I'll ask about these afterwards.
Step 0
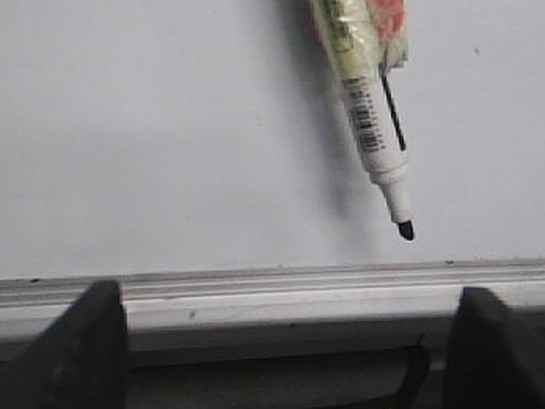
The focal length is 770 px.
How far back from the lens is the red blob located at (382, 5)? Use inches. 8.9 inches.
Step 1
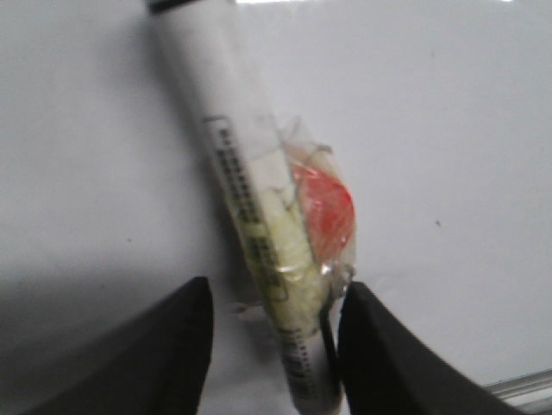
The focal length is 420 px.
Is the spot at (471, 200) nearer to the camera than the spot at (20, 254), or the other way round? The spot at (20, 254).
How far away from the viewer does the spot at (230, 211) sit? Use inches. 3.4 inches.
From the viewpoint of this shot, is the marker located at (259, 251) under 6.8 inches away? Yes.
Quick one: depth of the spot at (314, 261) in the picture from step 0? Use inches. 10.3 inches.
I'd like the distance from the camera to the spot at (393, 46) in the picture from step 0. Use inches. 9.1 inches.
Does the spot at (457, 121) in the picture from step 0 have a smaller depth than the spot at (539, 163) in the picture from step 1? No.
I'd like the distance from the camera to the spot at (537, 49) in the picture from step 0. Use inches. 10.1 inches.
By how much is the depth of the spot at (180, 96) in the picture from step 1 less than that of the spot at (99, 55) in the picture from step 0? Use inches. 5.3 inches.
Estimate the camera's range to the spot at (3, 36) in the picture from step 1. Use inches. 3.2 inches.
